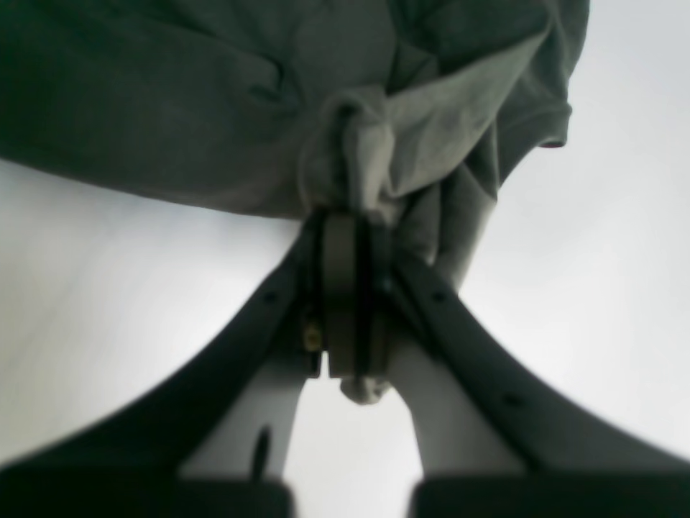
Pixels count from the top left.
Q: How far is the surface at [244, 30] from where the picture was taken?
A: 17.8cm.
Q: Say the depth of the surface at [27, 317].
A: 21.6cm.
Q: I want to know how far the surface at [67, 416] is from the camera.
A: 22.4cm.
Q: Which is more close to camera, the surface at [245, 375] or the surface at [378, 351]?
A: The surface at [245, 375].
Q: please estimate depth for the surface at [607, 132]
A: 23.2cm.
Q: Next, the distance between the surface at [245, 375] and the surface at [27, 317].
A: 21.9cm.
